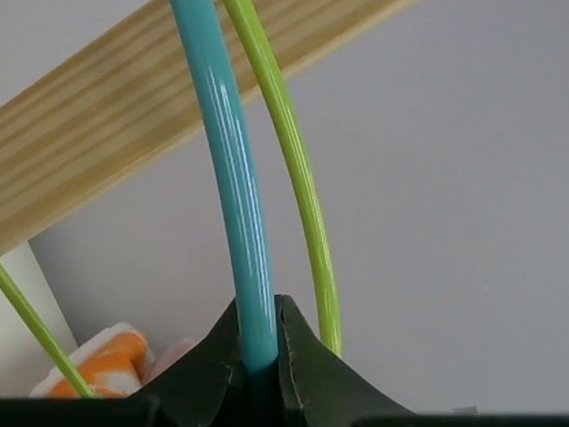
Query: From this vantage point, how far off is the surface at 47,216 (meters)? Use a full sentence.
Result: The estimated depth of the surface at 47,216 from the camera is 0.195 m.
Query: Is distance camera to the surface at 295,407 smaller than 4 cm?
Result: no
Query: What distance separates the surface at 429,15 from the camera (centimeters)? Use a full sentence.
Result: The camera is separated from the surface at 429,15 by 72.1 cm.
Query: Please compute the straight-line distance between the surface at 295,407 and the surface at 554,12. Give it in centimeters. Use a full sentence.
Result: The Euclidean distance from the surface at 295,407 to the surface at 554,12 measures 75.5 cm.
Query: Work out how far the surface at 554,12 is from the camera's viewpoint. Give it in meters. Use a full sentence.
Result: Along the camera's viewing axis, the surface at 554,12 is 0.691 m out.
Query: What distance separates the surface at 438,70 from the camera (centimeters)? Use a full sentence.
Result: Seen from the camera, the surface at 438,70 lies at a depth of 71.8 cm.
